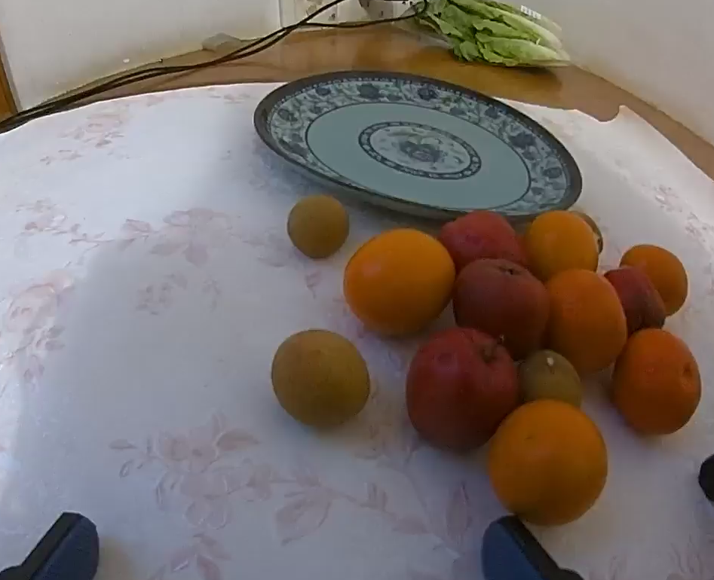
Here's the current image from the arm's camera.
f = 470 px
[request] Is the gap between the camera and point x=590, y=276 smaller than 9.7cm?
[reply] No.
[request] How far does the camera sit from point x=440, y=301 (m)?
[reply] Approximately 0.141m.
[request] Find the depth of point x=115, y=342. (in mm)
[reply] Approximately 138mm.
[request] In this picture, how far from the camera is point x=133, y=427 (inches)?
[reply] Approximately 4.6in.
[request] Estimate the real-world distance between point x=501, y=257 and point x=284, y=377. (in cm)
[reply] Approximately 8.7cm.
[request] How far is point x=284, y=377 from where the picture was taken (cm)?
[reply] Approximately 11.4cm.
